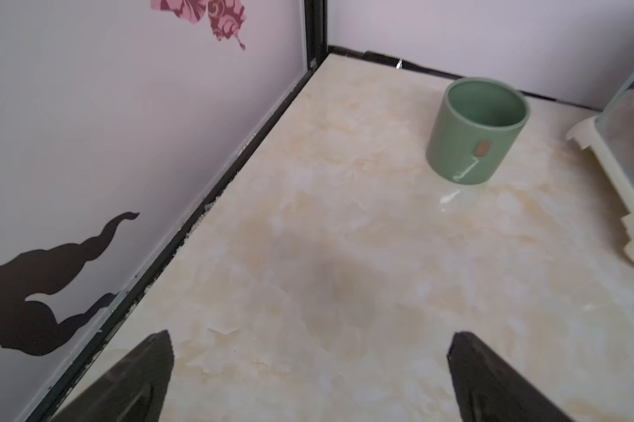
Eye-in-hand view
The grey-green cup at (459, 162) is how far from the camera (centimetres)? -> 31 cm.
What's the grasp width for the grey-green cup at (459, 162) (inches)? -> 3 in.
